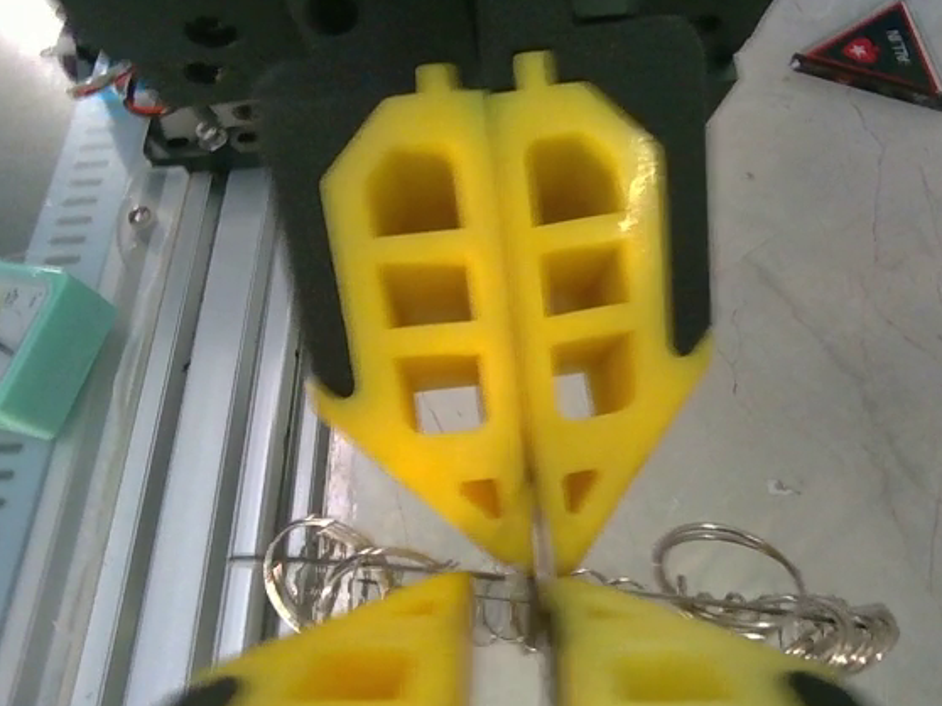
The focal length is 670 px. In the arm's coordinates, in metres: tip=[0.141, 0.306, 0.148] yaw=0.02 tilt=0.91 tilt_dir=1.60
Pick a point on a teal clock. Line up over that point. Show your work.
Teal clock: pixel (39, 326)
Spot straight below the gripper: (512, 608)
Gap right in the picture ≈ -0.177 m
Gap up in the picture ≈ 0.110 m
Picture right, in the arm's axes = (cos(yaw), sin(yaw)) = (cos(0.02), sin(0.02)) = (1.000, 0.020)
Picture up, in the arm's axes = (-sin(yaw), cos(yaw)) = (-0.020, 1.000)
Move = gap right × picture right + gap up × picture up = -0.177 × (1.000, 0.020) + 0.110 × (-0.020, 1.000) = (-0.179, 0.106) m
Goal = tip + move = (0.141, 0.306) + (-0.179, 0.106) = (-0.038, 0.412) m
Distance to move = √((-0.179)² + 0.106²) = 0.208 m
Lined up before the move (within 0.02 m)? 0.208 ≥ 0.02, so no
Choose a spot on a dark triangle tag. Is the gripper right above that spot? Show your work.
Dark triangle tag: pixel (878, 53)
Spot straight below the gripper: (512, 608)
Gap right in the picture ≈ 0.168 m
Gap up in the picture ≈ 0.247 m
Picture right, in the arm's axes = (cos(yaw), sin(yaw)) = (cos(0.02), sin(0.02)) = (1.000, 0.020)
Picture up, in the arm's axes = (-sin(yaw), cos(yaw)) = (-0.020, 1.000)
Move = gap right × picture right + gap up × picture up = 0.168 × (1.000, 0.020) + 0.247 × (-0.020, 1.000) = (0.163, 0.250) m
Goal = tip + move = (0.141, 0.306) + (0.163, 0.250) = (0.304, 0.556) m
Distance to move = √(0.163² + 0.250²) = 0.298 m
Lined up (within 0.02 m)? 0.298 ≥ 0.02, so no
